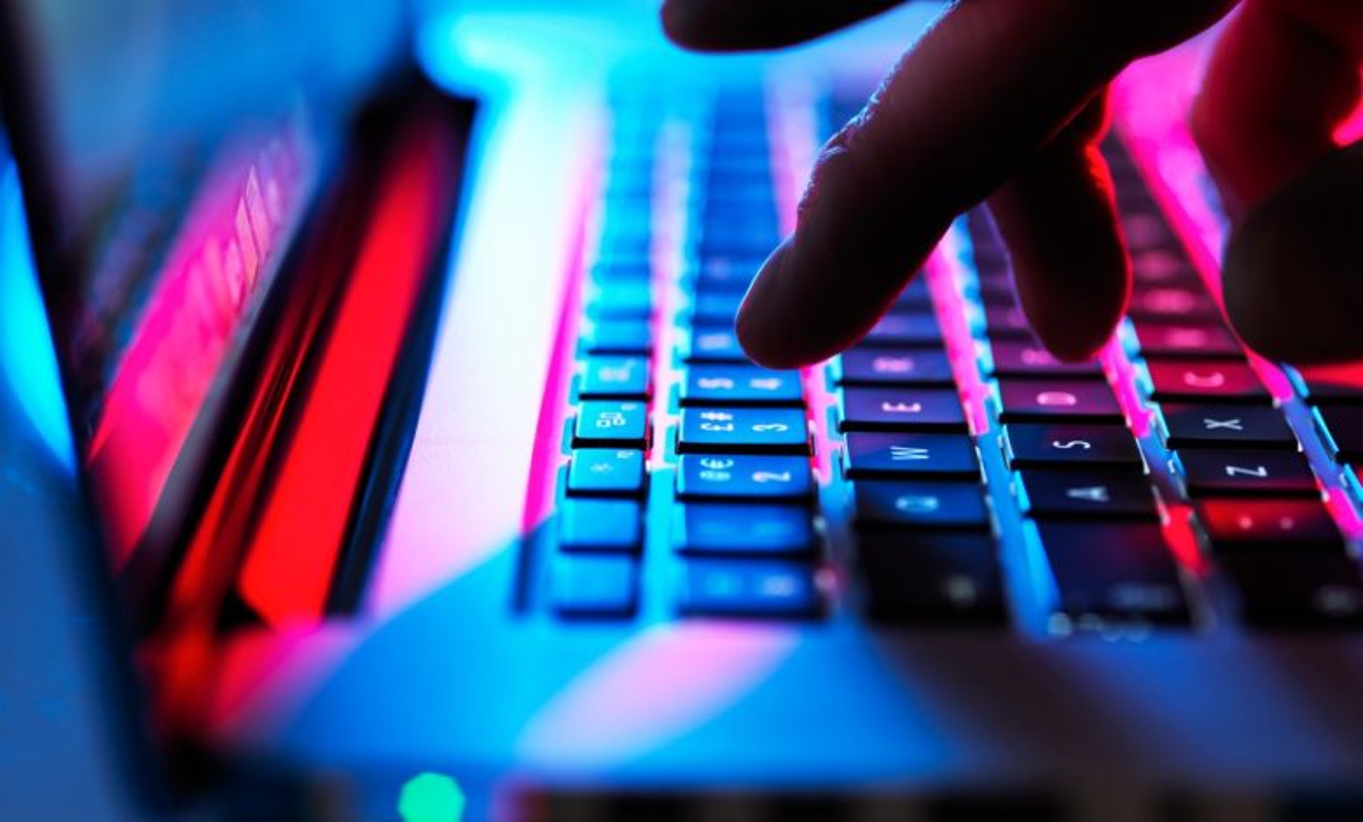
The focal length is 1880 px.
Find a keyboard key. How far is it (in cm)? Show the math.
Location: (1072, 446)
Edge pixels: (1003, 441), (1140, 450)
Size in the image = sqrt((1140 - 1003)**2 + (450 - 441)**2) = 137 px
Physical size ~ 1.5 cm
Distance = focal length * physical size / size in the image = 1880 * 1.5 / 137 = 20.6 cm
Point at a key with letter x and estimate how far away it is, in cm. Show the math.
Location: (1225, 427)
Edge pixels: (1164, 424), (1295, 436)
Size in the image = sqrt((1295 - 1164)**2 + (436 - 424)**2) = 132 px
Physical size ~ 1.5 cm
Distance = focal length * physical size / size in the image = 1880 * 1.5 / 132 = 21.4 cm
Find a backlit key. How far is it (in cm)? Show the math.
Location: (932, 578)
Edge pixels: (862, 565), (1002, 588)
Size in the image = sqrt((1002 - 862)**2 + (588 - 565)**2) = 142 px
Physical size ~ 1.4 cm
Distance = focal length * physical size / size in the image = 1880 * 1.4 / 142 = 18.5 cm
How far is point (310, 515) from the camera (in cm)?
20.6
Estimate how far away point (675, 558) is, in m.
0.20
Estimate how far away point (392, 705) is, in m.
0.18
